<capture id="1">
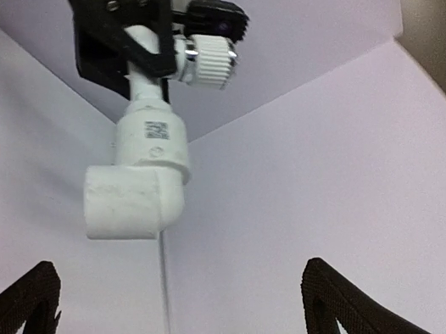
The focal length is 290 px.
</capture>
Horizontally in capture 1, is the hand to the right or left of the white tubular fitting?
Right
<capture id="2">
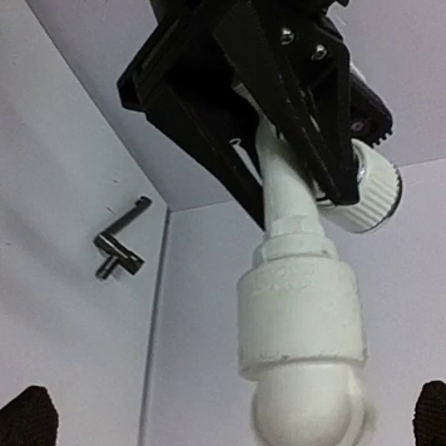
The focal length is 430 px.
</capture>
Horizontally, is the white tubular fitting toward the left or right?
Right
